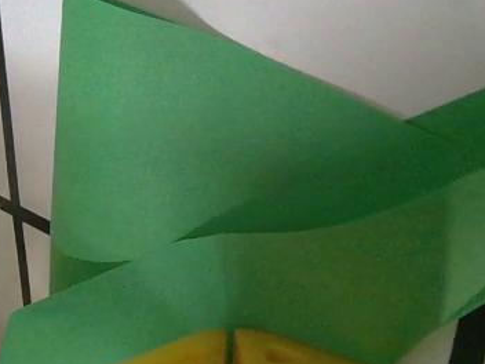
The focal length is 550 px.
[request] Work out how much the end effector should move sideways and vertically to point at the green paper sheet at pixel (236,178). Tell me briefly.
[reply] Jog 0.0 centimetres right and 3.3 centimetres up.
